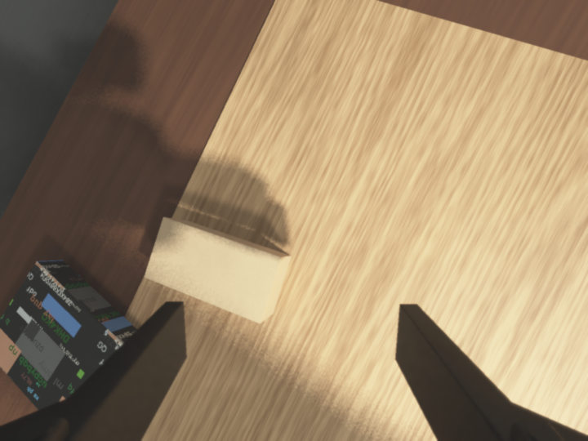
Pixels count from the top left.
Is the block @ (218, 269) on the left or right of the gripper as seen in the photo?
left
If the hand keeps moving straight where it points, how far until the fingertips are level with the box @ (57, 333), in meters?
0.088
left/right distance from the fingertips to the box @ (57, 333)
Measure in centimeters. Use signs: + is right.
-15.4
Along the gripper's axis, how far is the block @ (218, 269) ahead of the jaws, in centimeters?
7.1
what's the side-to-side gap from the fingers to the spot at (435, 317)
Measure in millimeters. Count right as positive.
81
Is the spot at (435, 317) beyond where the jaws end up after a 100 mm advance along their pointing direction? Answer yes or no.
No
